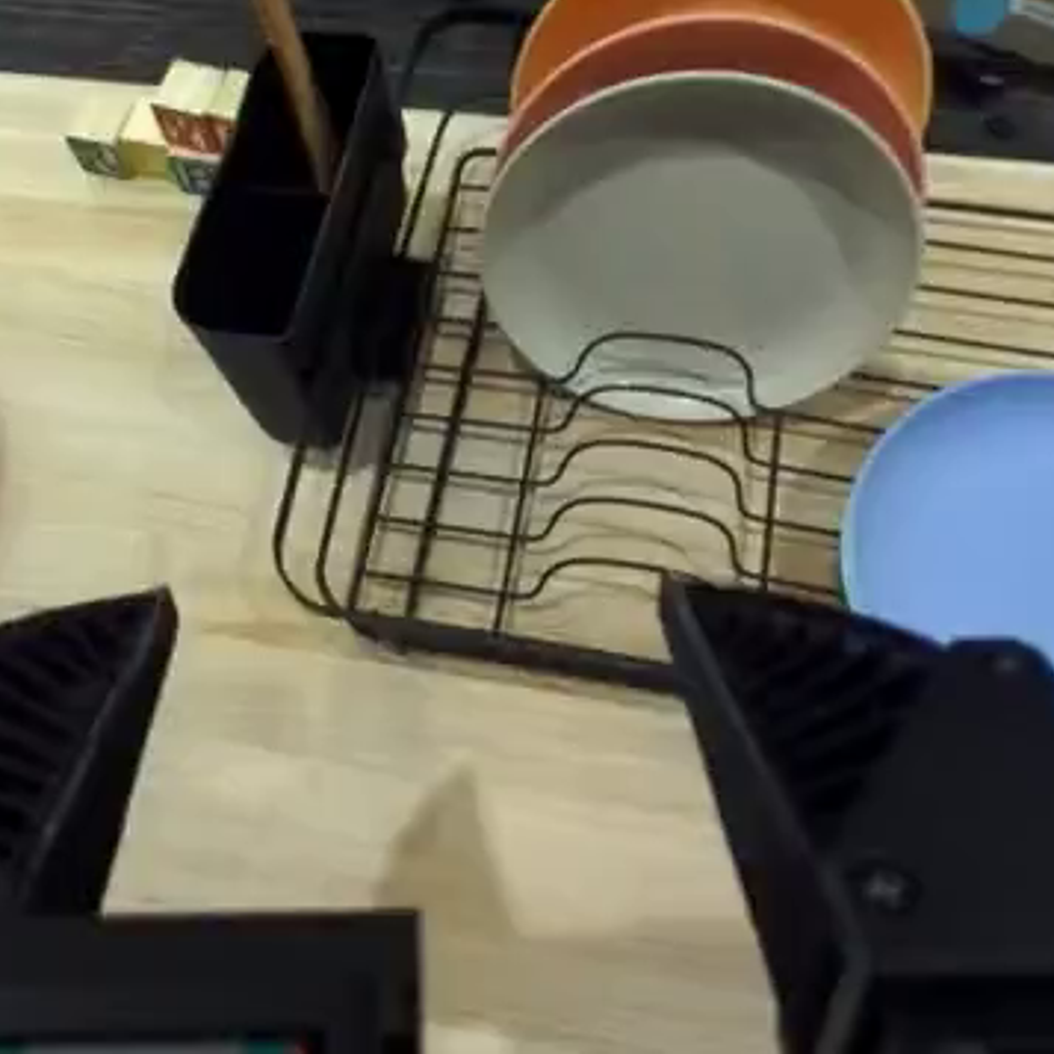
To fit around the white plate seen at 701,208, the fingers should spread 17.2 cm.
